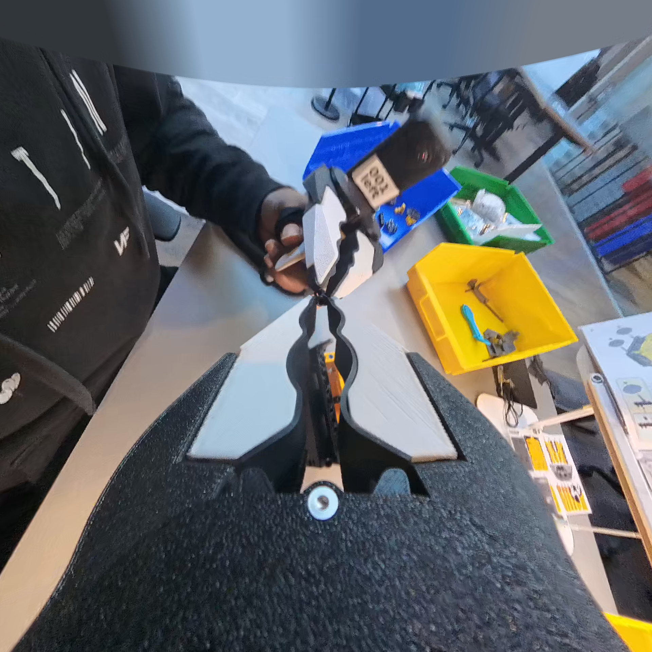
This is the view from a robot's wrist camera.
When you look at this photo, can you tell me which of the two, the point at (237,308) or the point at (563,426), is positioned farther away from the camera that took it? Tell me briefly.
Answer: The point at (563,426), by depth.
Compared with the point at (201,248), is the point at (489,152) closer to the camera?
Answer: no
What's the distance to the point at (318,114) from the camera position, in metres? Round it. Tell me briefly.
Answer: It's about 2.1 m away.
